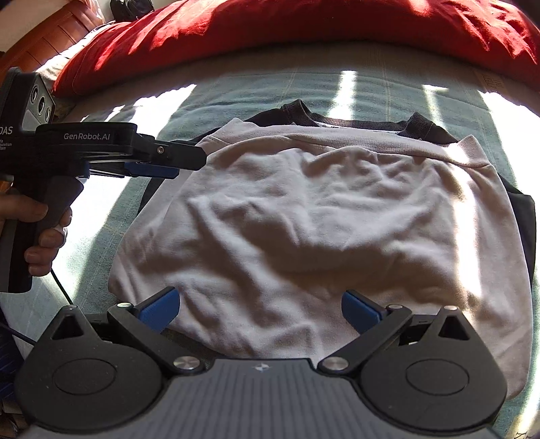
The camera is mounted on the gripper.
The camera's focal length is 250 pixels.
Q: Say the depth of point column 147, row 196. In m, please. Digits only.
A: 0.298
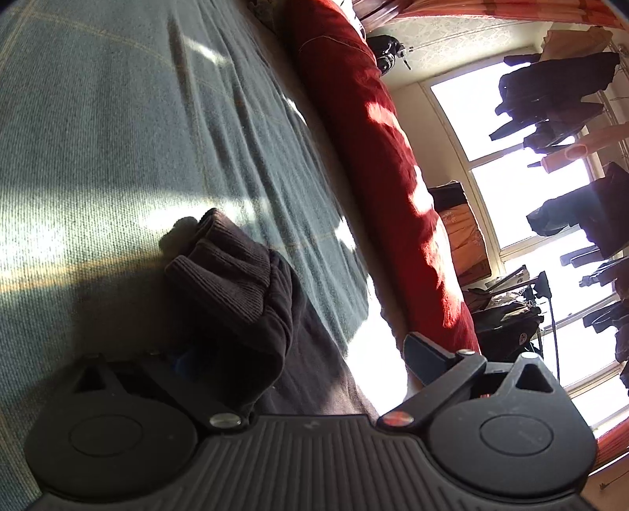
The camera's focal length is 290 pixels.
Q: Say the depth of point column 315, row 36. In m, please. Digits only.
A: 0.547
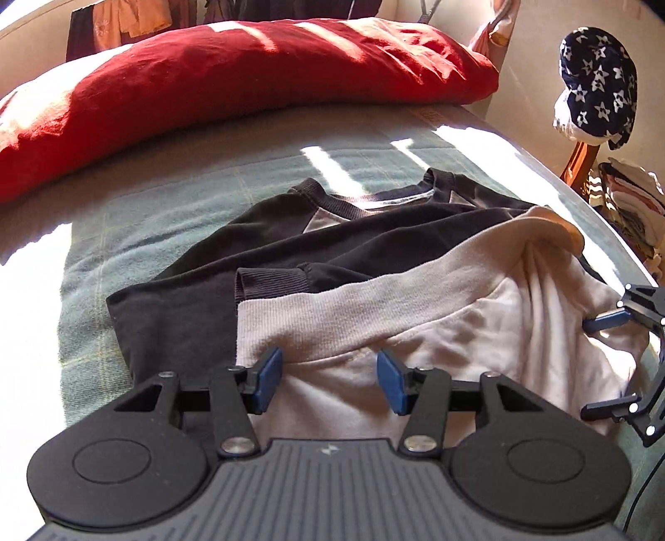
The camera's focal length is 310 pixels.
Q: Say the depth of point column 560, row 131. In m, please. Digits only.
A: 0.896
